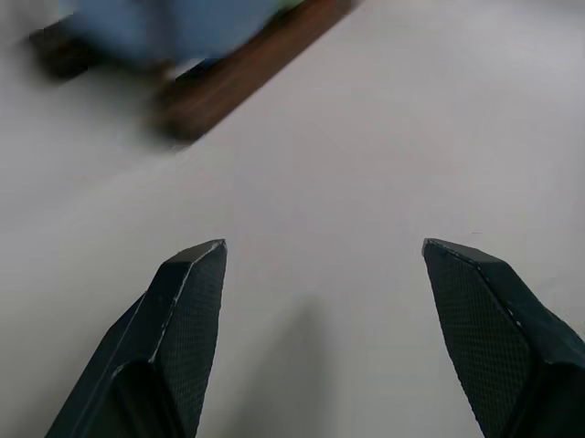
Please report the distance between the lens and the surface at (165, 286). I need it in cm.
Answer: It's roughly 7 cm from the lens.
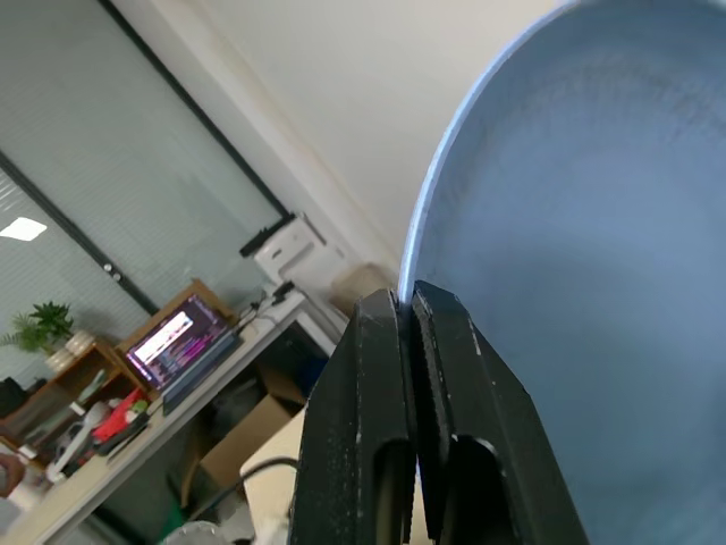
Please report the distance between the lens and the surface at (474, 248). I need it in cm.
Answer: It's roughly 12 cm from the lens.
